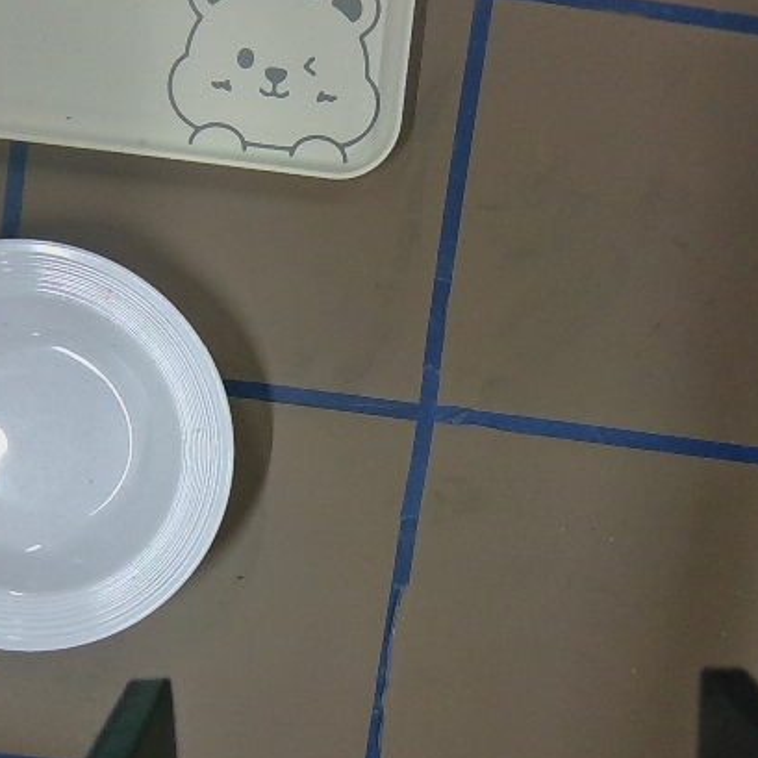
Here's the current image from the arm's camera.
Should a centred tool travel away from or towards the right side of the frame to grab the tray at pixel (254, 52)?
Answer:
away from
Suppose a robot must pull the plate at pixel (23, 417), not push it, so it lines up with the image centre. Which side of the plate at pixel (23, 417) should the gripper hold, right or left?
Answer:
right
